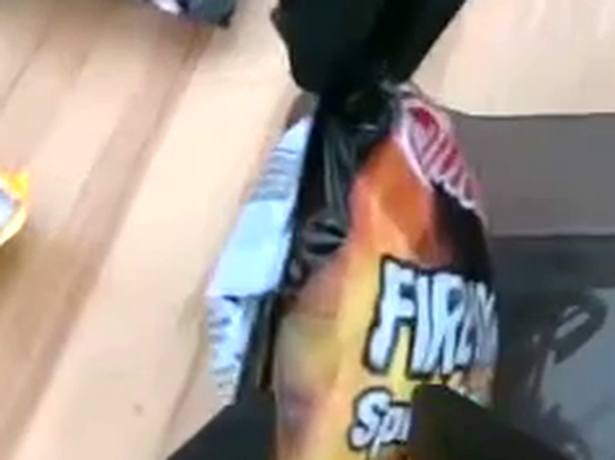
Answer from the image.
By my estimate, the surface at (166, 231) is 29.5 cm from the camera.
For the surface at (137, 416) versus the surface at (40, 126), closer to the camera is the surface at (137, 416).
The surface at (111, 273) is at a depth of 28.8 cm.
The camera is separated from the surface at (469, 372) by 15.2 cm.
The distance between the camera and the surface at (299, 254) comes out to 13.2 cm.
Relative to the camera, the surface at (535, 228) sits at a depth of 28.1 cm.
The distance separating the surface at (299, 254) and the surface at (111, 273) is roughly 17.0 cm.
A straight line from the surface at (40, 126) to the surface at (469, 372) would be 22.7 cm long.
